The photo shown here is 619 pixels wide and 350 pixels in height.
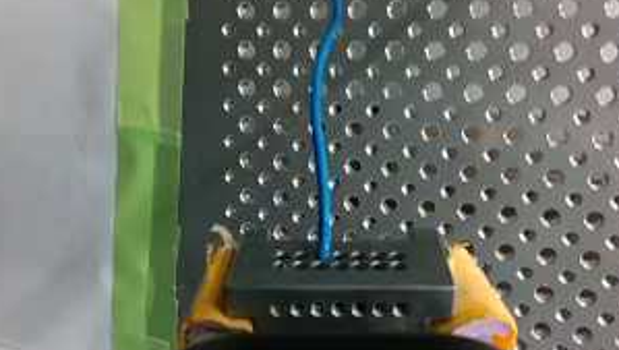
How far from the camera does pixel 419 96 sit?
313 mm

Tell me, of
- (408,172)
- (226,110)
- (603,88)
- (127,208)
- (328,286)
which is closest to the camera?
(328,286)

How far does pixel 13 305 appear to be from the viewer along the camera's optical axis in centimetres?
42.0

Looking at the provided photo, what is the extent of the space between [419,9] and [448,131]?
0.062 meters

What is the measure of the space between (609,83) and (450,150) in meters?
0.080

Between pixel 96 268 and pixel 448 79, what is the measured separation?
0.240m

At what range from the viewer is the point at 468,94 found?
1.013 feet

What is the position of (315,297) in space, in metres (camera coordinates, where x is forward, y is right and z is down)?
(0.109, 0.001, 0.022)

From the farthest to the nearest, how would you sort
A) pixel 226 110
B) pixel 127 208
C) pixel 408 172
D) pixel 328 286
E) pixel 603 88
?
pixel 127 208 > pixel 226 110 > pixel 408 172 > pixel 603 88 > pixel 328 286

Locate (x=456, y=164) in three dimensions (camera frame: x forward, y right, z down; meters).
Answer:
(0.314, 0.075, -0.005)

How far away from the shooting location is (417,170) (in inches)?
12.60

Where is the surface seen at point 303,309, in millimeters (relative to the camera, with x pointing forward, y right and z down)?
(110, -1, 24)

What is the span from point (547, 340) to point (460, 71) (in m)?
0.145

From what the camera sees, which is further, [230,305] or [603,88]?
[603,88]

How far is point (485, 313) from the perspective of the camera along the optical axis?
0.361 ft

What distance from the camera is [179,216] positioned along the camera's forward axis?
0.364m

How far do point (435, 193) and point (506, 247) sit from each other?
1.79 inches

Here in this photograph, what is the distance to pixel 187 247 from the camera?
1.199 ft

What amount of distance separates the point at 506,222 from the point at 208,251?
0.167 meters

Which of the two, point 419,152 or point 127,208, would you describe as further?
point 127,208

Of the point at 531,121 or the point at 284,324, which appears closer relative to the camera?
the point at 284,324

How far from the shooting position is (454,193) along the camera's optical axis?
31.7cm

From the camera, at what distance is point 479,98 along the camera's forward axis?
1.009ft
